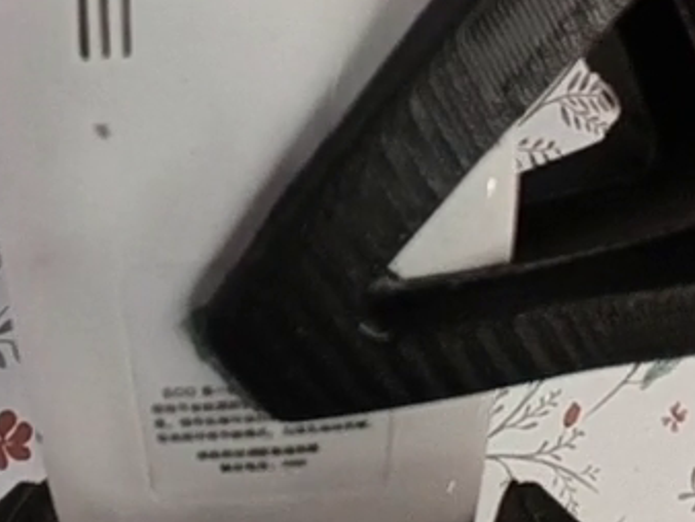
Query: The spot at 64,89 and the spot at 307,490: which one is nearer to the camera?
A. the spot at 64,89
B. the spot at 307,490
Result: A
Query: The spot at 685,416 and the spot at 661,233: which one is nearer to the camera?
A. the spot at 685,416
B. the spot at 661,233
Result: B
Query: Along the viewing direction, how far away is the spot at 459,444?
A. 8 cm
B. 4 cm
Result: A
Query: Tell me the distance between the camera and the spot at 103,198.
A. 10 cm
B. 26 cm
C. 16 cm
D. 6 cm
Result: D
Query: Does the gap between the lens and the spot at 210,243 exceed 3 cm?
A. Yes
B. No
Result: A
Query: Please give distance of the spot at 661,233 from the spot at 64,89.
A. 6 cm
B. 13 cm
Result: A
